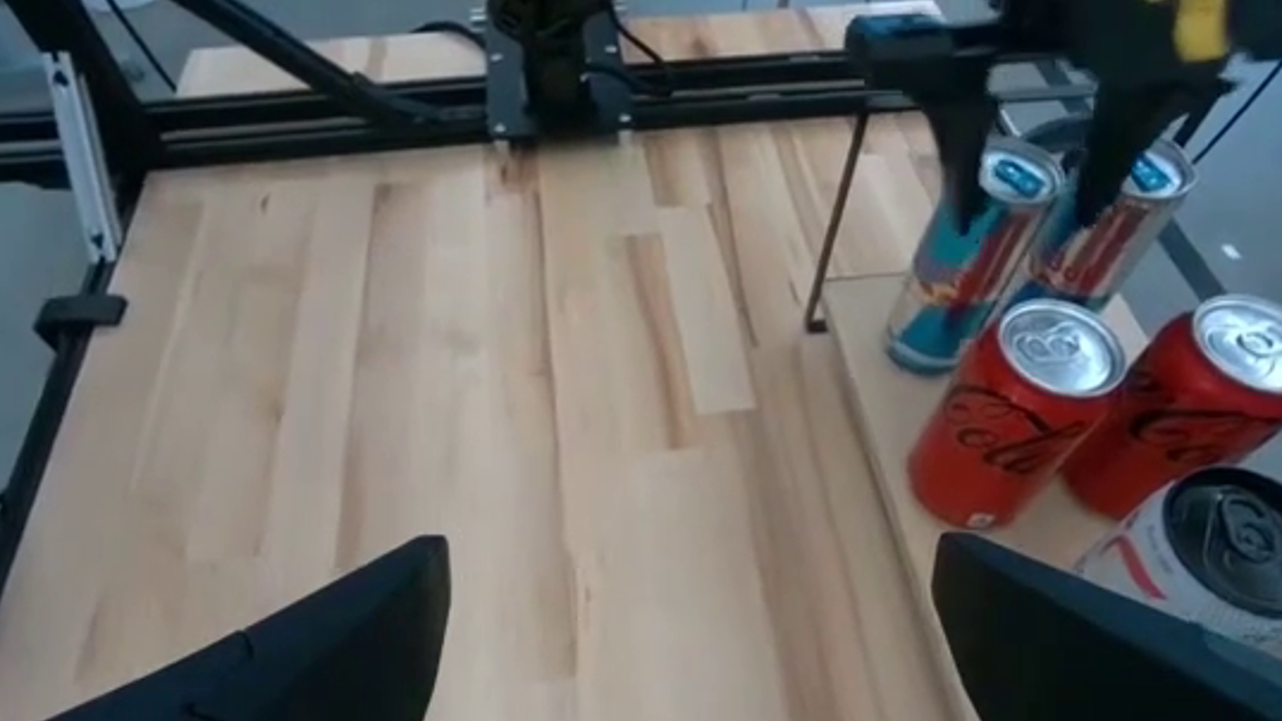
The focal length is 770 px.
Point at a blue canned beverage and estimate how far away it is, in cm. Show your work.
Pixel: (965, 266)
Edge pixels: (911, 368), (1027, 143)
Size in pixels = sqrt((1027 - 911)^2 + (368 - 143)^2) = 253 px
Real size ≈ 13.9 cm
Distance = focal length * real size / size in pixels = 770 * 13.9 / 253 = 42.3 cm
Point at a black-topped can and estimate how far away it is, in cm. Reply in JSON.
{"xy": [1221, 555], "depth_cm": 24.5}
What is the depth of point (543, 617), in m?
0.443
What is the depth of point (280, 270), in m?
0.598
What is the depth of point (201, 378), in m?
0.539
